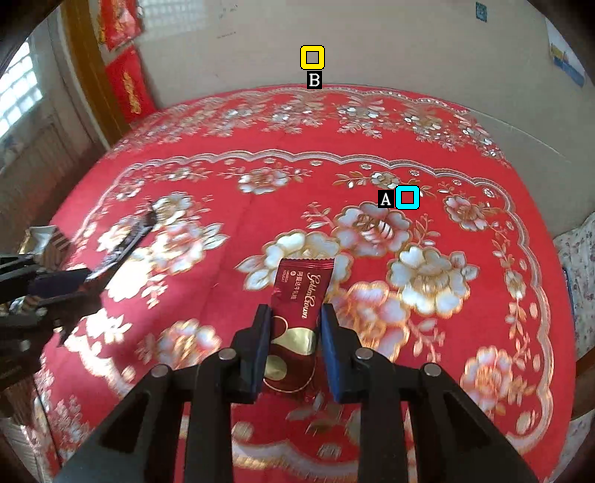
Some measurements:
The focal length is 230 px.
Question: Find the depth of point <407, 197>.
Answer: 18.2 cm

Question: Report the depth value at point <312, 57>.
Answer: 35.5 cm

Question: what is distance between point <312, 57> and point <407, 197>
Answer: 40.5 cm

